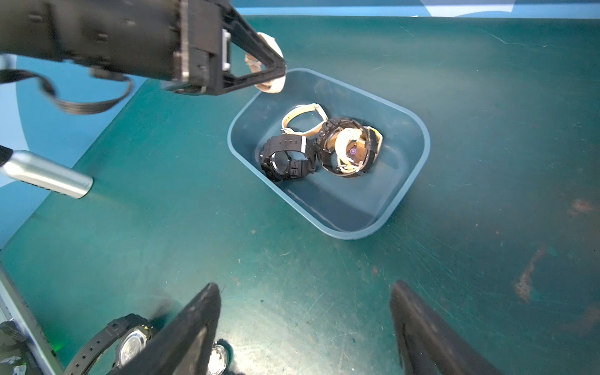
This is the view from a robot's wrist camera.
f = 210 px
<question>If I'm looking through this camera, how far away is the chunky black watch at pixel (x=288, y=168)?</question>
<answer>12.0 inches</answer>
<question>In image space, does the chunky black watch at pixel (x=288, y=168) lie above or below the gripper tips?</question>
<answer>Above</answer>
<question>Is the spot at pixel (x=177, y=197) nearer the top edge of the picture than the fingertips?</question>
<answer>Yes</answer>
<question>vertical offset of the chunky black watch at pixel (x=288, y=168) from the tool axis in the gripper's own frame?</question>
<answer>Down: 1.3 inches</answer>
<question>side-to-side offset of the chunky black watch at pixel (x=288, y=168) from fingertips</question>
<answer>Left: 0.8 inches</answer>
